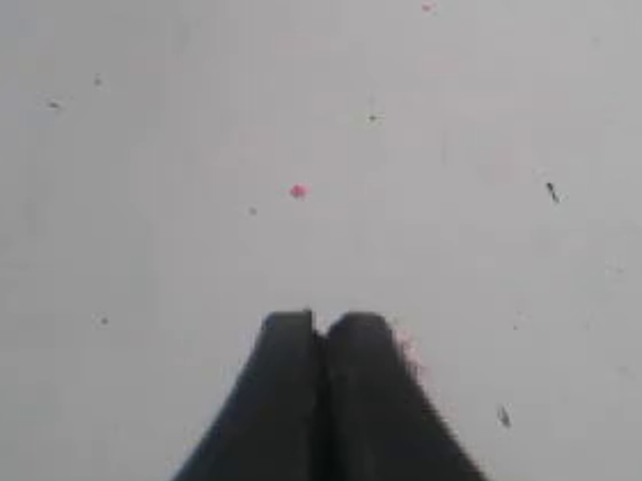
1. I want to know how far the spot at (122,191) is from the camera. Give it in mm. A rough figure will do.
293 mm.
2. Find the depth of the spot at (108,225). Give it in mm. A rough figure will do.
286 mm.
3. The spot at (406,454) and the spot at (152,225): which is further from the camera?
The spot at (152,225).
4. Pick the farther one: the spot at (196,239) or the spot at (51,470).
The spot at (196,239).
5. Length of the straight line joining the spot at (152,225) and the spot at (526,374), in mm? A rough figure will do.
99 mm.
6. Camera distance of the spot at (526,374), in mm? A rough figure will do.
278 mm.
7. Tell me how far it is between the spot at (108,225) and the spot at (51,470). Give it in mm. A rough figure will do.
66 mm.
